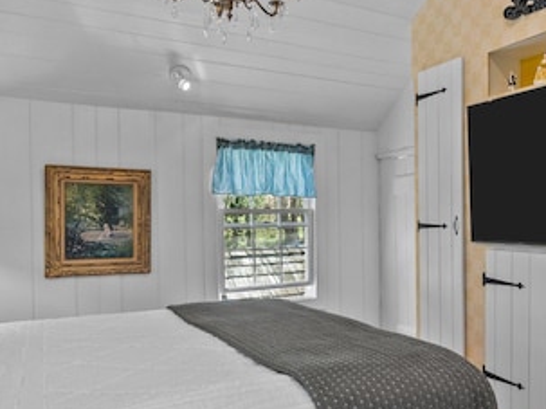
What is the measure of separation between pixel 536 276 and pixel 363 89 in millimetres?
2514

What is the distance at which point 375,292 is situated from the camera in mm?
5325

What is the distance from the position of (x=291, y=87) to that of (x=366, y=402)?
3534mm

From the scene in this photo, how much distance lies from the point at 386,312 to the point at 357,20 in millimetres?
2683

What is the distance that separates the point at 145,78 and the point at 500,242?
9.18 ft

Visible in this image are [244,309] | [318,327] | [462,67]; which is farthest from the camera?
[462,67]

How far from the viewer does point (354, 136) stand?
5.33 metres

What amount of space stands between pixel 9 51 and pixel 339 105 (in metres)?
2.39

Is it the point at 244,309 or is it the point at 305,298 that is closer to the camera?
the point at 244,309

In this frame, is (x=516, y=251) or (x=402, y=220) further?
(x=402, y=220)

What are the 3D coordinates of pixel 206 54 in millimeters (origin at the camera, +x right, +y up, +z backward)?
(-432, 1053, -4243)

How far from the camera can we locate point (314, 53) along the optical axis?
4311 mm

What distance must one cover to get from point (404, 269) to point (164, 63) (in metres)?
2.60

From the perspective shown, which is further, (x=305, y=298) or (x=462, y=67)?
(x=305, y=298)

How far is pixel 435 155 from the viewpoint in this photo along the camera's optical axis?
11.9 ft

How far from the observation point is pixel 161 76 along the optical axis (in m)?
4.39

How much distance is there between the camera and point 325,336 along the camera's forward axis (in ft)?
6.83

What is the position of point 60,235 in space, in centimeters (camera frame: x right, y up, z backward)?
(-146, -24, -439)

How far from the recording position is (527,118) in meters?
2.85

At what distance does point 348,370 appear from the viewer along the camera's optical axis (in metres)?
1.59

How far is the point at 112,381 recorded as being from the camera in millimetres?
1696

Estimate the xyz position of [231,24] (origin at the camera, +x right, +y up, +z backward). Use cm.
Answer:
(-24, 121, -403)

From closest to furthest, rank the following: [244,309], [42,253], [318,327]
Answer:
[318,327] < [244,309] < [42,253]
